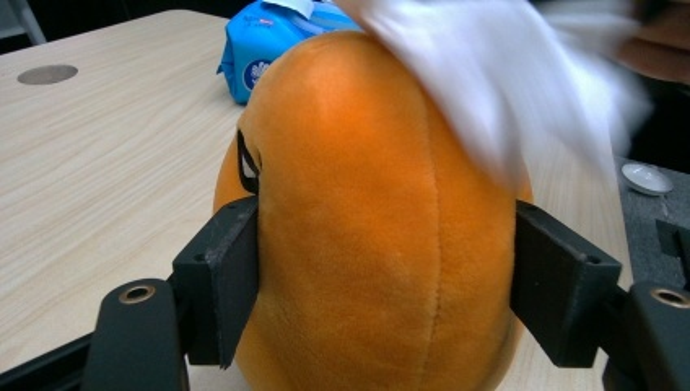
* **the orange plush toy @ [383, 220] z-depth (meters):** 0.069
* **range to point [259, 132] (meters):** 0.080
* **true distance the orange plush toy @ [383, 220] to point [617, 311] (meters):** 0.048
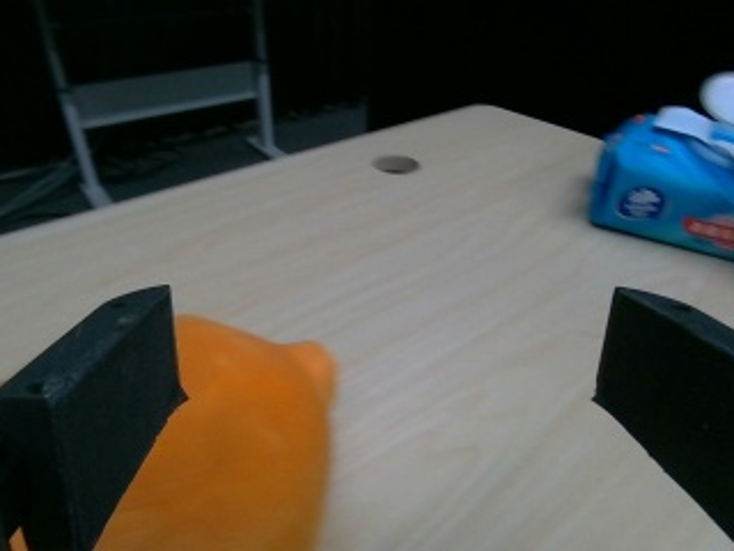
* **the wipes pack @ [700, 200] z-depth (meters):** 0.382
* **range to point [191, 97] (meters):** 1.960
* **true distance the wipes pack @ [700, 200] to point [567, 118] (meters):** 0.691
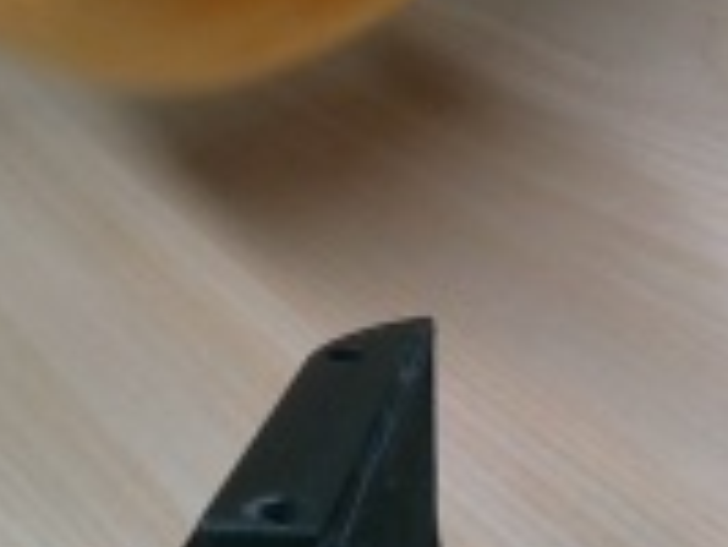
* **point [725, 352] z-depth (meters):** 0.188
* **range to point [73, 489] (meters):** 0.226
* **true distance point [725, 352] to point [374, 57] (meters):** 0.126
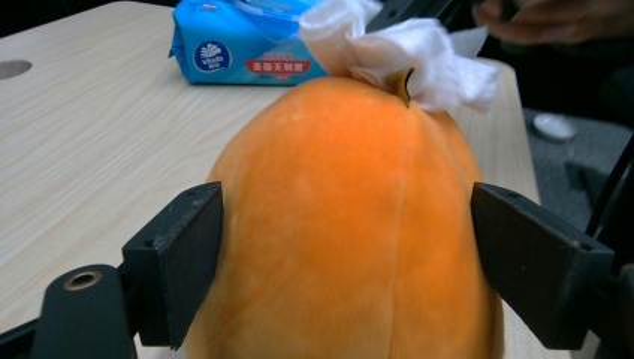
* **the orange fruit @ [352, 225] z-depth (meters):** 0.073
* **range to point [302, 145] (meters):** 0.082
* **true distance point [450, 177] to the orange fruit @ [352, 225] (meters):** 0.033
